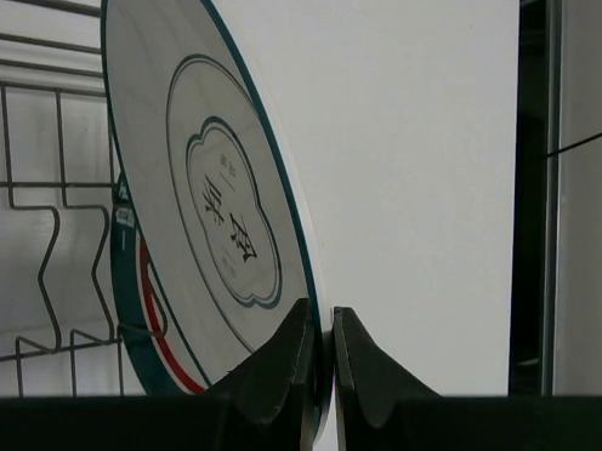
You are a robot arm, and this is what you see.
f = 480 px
As seen in the photo, which lies farther from the camera: the point at (304, 338) or the pale grey-white plate located at (209, 198)? pale grey-white plate located at (209, 198)
As seen in the photo, which lies farther from the camera: the point at (89, 444) or the green-and-red banded plate located at (132, 302)? green-and-red banded plate located at (132, 302)
As seen in the photo, which lies farther from the camera: the point at (15, 220) or the point at (341, 109)? point at (341, 109)
As seen in the photo, which lies farther from the camera: the point at (263, 252) or the point at (55, 314)? point at (55, 314)
What is the true 3D distance from the pale grey-white plate located at (209, 198) to the green-and-red banded plate located at (132, 302), in m? 0.165
Say the depth of the point at (85, 4). In m, please. 0.344
